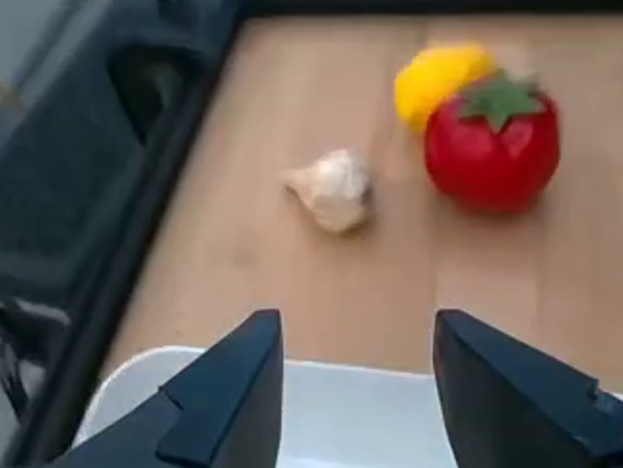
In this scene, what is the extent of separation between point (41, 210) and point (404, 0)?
20.25 inches

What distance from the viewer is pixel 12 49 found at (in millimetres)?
2005

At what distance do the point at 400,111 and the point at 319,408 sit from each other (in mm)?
187

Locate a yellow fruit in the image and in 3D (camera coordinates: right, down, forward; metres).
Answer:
[441,76], at (0.068, -0.082, 0.330)

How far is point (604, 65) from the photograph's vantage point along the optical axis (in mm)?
385

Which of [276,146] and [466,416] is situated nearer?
[466,416]

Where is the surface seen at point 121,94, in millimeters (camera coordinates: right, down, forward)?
(-134, -98, 442)

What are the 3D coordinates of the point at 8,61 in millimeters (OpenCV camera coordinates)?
(-956, -545, 1970)

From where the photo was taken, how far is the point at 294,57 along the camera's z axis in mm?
432

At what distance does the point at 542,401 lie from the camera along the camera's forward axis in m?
0.071

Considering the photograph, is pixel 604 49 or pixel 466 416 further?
pixel 604 49

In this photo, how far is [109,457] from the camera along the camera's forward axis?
5.9cm

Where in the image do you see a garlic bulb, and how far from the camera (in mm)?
[332,189], 330 mm

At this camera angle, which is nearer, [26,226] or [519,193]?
[519,193]

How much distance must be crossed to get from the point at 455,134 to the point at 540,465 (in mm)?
248

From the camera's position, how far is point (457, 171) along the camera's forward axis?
30.7 cm

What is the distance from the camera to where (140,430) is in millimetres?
65

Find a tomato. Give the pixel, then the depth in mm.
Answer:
[491, 142], 297 mm

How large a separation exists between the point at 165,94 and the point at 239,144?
0.235 feet

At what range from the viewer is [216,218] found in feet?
1.166
